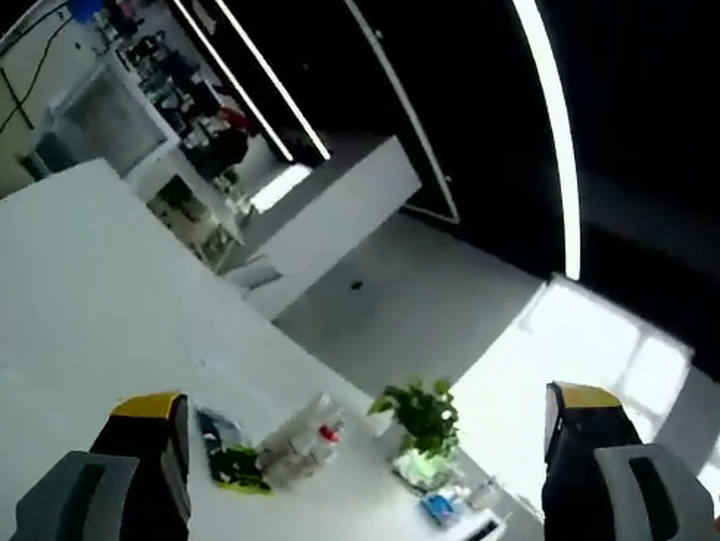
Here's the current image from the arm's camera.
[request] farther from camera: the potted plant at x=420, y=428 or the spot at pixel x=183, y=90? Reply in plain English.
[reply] Comparing the potted plant at x=420, y=428 with the spot at pixel x=183, y=90, the object at greater depth is the spot at pixel x=183, y=90.
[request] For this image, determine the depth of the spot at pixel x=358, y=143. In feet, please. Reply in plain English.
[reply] In camera coordinates, the spot at pixel x=358, y=143 has a depth of 10.7 feet.
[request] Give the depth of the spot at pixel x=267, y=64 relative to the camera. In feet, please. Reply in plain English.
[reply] The camera's distance to the spot at pixel x=267, y=64 comes out to 12.7 feet.
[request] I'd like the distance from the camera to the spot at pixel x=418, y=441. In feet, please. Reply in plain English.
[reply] The spot at pixel x=418, y=441 appears at a camera distance of 3.3 feet.
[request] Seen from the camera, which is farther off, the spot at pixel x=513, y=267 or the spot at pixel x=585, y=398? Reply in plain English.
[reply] Between the spot at pixel x=585, y=398 and the spot at pixel x=513, y=267, the one that lies farther from the camera is the spot at pixel x=513, y=267.
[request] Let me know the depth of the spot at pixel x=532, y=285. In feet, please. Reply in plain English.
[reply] The picture puts the spot at pixel x=532, y=285 at a depth of 9.1 feet.
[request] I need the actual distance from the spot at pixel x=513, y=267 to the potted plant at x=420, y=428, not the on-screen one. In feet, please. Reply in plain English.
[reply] The distance separating the spot at pixel x=513, y=267 and the potted plant at x=420, y=428 is roughly 8.0 feet.
